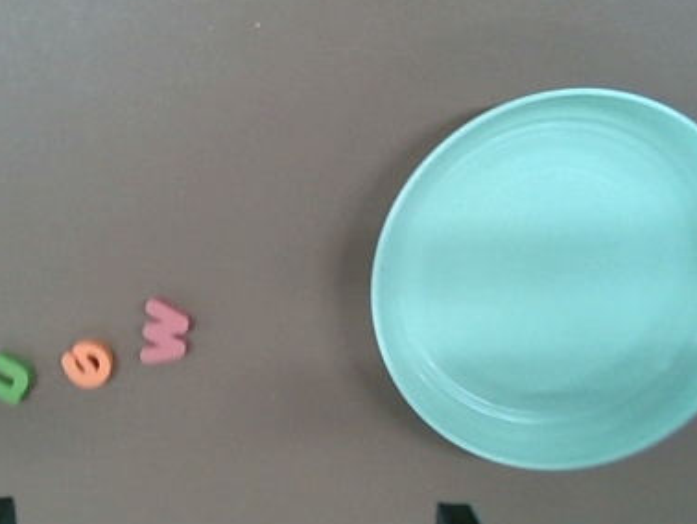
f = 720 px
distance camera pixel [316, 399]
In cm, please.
The depth is 40.2 cm.

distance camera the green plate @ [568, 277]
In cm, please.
The depth is 39.4 cm.

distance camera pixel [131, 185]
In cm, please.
The depth is 36.9 cm.

